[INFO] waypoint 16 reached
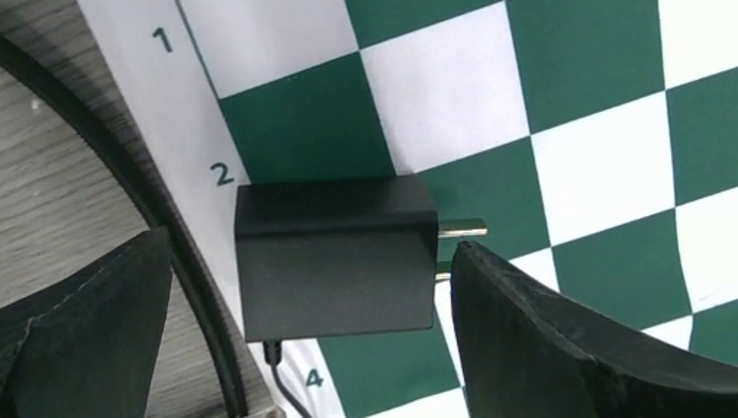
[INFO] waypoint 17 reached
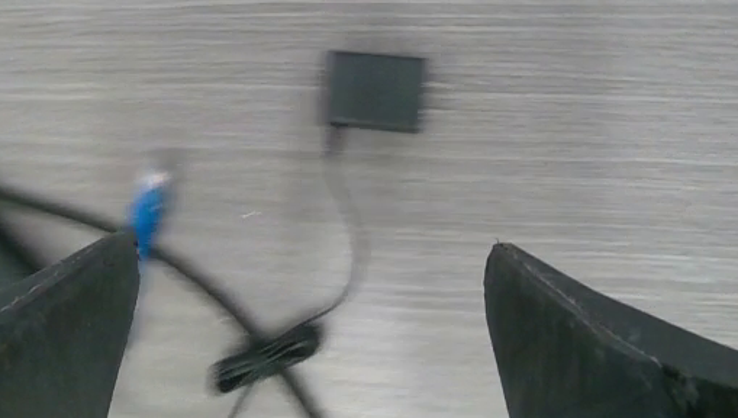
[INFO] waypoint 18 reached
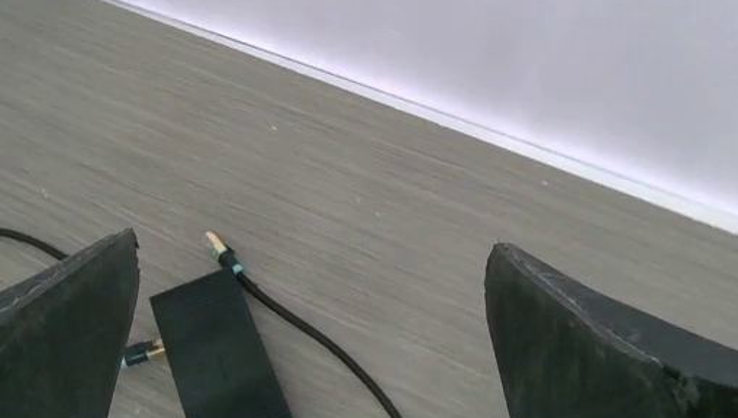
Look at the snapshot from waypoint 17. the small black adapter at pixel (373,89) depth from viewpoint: 28.8 centimetres
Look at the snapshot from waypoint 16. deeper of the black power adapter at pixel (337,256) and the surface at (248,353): The surface at (248,353)
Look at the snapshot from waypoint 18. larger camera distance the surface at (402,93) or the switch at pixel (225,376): The surface at (402,93)
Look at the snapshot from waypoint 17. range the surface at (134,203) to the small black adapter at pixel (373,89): 14.1 centimetres
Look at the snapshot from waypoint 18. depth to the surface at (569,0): 45.9 centimetres
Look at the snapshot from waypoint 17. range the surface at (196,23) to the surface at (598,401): 28.4 centimetres
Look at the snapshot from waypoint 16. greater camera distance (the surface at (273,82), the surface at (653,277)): The surface at (653,277)
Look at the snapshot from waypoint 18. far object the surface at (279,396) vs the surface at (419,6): The surface at (419,6)
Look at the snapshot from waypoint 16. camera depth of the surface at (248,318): 15.5 centimetres
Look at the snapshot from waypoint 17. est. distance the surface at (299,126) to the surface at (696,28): 19.5 centimetres
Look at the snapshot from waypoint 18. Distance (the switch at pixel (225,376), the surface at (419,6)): 32.9 centimetres
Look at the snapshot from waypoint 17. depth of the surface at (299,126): 31.7 centimetres
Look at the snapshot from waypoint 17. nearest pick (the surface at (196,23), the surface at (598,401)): The surface at (598,401)
